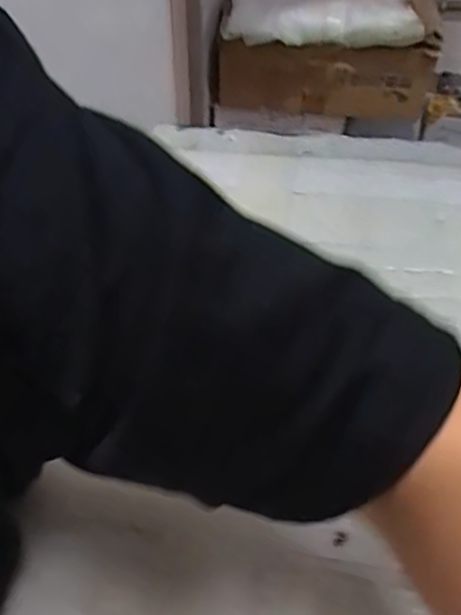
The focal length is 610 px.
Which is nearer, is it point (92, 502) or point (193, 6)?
point (92, 502)

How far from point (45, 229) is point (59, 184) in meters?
0.01

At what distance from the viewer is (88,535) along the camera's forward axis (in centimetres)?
33.0

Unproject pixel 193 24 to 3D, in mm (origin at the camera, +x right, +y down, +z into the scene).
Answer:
(-77, -569, 1318)

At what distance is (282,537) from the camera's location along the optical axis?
1.081ft

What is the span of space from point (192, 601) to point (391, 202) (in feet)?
1.31

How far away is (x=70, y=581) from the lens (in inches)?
12.27

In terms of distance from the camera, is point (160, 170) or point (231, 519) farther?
point (231, 519)

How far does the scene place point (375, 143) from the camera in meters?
0.60

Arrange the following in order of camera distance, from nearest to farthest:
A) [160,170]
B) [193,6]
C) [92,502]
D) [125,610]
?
[160,170]
[125,610]
[92,502]
[193,6]

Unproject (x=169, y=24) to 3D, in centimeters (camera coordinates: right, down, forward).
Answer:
(-12.6, -56.7, 131.0)

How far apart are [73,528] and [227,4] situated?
4.627 ft

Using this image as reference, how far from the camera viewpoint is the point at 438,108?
1742 mm

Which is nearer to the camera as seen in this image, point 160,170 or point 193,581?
point 160,170

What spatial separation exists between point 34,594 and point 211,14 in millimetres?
1382

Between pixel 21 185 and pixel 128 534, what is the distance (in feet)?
0.76

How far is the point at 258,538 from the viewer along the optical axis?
32.8cm

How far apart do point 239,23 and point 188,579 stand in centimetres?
135.3

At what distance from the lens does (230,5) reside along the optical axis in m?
1.47

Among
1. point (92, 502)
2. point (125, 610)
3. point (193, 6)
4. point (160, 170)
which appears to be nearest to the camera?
point (160, 170)

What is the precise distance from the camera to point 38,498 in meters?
0.34

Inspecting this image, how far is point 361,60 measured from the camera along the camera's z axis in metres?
1.49

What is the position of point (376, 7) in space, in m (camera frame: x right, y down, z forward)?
(0.308, -0.630, 1.402)
